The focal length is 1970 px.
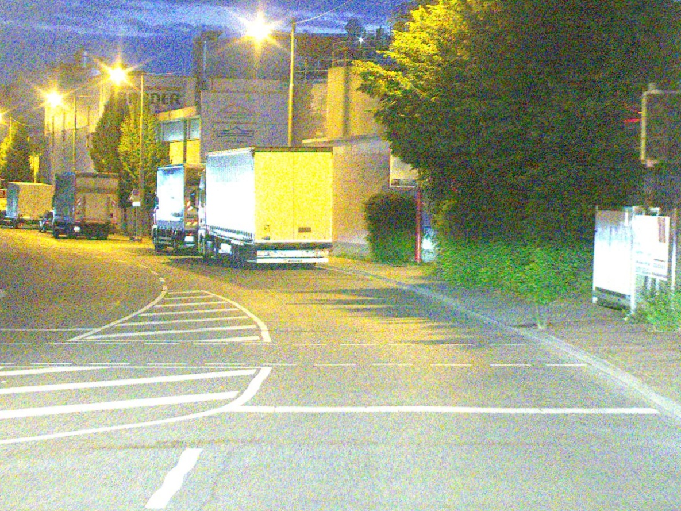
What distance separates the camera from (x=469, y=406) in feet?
60.8

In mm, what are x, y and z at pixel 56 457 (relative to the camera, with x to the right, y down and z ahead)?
(-1956, 1384, 13595)

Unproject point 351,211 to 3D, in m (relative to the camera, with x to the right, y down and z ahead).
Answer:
(0.35, -1.39, 63.28)

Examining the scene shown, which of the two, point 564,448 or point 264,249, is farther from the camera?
point 264,249

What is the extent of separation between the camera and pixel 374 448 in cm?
1466

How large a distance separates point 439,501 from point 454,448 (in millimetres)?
3041

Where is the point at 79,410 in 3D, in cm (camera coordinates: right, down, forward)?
(-233, 138, 1762)

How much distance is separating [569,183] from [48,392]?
20.8 meters

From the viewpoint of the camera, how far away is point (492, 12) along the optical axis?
40858 millimetres

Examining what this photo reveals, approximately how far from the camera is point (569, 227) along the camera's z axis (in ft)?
128

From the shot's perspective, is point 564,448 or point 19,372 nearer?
point 564,448

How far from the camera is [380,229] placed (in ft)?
238

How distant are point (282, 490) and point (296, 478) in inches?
26.1

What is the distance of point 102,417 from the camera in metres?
16.8

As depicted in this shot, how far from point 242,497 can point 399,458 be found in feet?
8.00

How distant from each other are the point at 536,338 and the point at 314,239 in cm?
3327

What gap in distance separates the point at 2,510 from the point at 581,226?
28.6m

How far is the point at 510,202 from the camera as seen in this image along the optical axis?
4566 cm

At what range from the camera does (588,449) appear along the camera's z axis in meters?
14.9

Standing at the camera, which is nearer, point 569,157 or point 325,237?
point 569,157

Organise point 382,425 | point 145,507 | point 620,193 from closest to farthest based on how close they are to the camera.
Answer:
1. point 145,507
2. point 382,425
3. point 620,193

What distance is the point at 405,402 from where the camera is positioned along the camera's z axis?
741 inches

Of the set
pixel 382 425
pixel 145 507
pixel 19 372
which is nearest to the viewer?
pixel 145 507
